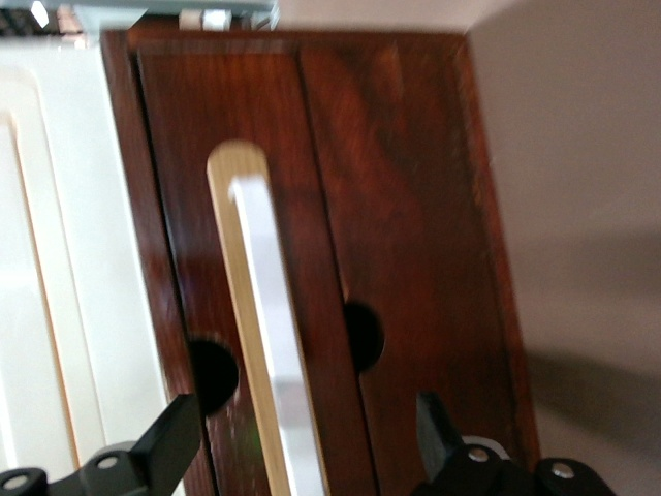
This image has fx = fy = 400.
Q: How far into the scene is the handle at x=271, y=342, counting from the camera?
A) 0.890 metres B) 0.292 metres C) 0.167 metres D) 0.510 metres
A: C) 0.167 metres
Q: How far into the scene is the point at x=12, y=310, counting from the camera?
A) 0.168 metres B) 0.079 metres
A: A) 0.168 metres
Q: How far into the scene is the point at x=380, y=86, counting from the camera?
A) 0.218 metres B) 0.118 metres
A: A) 0.218 metres
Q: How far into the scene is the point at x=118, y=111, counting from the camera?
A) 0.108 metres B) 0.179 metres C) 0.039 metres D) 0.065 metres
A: B) 0.179 metres
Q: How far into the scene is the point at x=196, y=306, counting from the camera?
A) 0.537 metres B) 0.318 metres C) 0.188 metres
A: C) 0.188 metres
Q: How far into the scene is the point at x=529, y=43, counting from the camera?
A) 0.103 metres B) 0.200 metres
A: B) 0.200 metres
